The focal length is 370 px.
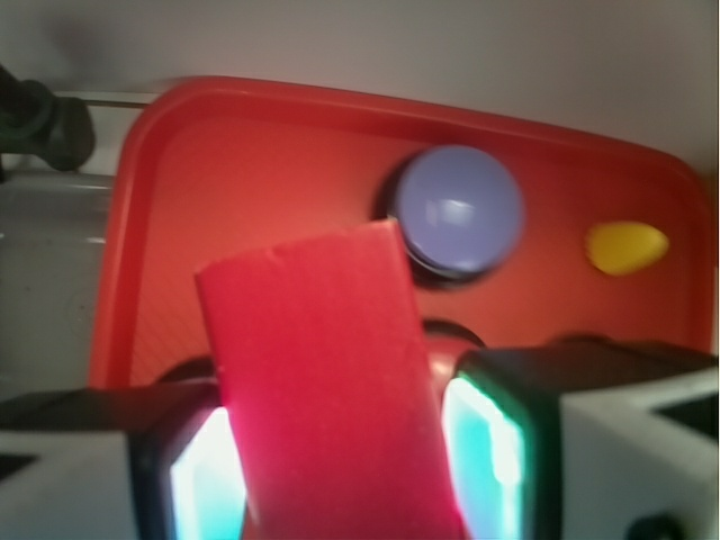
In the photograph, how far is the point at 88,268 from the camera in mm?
224

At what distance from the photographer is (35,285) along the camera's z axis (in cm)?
22.2

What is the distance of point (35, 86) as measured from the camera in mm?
185

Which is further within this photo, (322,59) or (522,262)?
(522,262)

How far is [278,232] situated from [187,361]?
0.298ft

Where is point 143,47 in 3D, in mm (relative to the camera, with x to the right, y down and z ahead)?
(-108, -124, 191)

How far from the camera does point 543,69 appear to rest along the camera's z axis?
0.190 metres

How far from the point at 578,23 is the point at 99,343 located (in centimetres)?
29.3

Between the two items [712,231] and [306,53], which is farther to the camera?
[712,231]

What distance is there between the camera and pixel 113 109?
0.223 metres

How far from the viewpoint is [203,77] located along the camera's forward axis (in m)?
0.211

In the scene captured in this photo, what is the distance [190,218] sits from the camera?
216 mm

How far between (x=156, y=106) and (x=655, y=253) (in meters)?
0.304

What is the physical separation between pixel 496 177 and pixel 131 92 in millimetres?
227

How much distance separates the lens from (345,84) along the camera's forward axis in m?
0.214

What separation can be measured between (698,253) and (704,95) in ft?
0.404

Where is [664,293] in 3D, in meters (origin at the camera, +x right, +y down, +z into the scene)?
(0.234, 0.013, 0.251)

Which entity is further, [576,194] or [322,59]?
[576,194]

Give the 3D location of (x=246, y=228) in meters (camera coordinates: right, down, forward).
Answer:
(-0.056, -0.027, 0.218)

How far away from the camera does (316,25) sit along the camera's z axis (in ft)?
0.580
